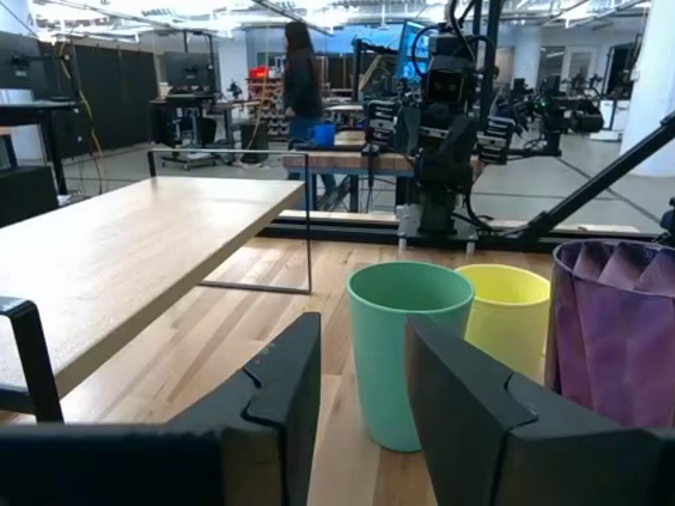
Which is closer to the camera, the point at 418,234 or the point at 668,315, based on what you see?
the point at 668,315

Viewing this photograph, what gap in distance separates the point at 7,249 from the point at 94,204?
13.5 cm

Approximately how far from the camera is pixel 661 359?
20.8 centimetres

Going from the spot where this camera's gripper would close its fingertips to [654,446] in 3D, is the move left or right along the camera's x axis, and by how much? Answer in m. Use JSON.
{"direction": "right", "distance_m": 0.018}

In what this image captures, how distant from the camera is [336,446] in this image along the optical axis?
33.4 centimetres

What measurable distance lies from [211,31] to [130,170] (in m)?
1.66

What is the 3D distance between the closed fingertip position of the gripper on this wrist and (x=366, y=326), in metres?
0.18

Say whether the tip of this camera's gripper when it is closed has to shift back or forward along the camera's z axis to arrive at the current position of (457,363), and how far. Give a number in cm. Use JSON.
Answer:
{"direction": "back", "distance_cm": 3.2}

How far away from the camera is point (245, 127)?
17.136 feet

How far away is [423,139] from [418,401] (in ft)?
1.90

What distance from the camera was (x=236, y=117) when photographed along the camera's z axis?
17.058 feet

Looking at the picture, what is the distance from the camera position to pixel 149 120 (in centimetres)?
491.8

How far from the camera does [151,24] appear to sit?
14.829ft

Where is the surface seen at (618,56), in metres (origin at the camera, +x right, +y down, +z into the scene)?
(2.609, -1.826, 4.267)

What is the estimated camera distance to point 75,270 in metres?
0.27

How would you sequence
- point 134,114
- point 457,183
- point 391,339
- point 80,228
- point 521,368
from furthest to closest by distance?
point 134,114
point 457,183
point 521,368
point 80,228
point 391,339

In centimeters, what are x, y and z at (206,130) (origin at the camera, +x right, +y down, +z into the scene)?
(-146.8, -137.2, 505.3)

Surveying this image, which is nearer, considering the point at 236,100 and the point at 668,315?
the point at 668,315

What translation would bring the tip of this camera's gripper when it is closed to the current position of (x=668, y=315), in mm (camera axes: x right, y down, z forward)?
(138, 8, 92)

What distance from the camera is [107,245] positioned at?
0.31m

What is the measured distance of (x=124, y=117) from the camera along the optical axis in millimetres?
4591

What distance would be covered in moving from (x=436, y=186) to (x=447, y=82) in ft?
0.62

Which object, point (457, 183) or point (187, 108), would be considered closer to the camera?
point (457, 183)

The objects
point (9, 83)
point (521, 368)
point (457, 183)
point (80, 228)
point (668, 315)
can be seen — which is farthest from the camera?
point (9, 83)

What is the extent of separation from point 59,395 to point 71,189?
4.53 meters

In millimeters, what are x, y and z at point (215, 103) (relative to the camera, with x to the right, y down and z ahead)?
(-1310, -1610, 4873)

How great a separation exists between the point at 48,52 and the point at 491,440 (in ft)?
15.97
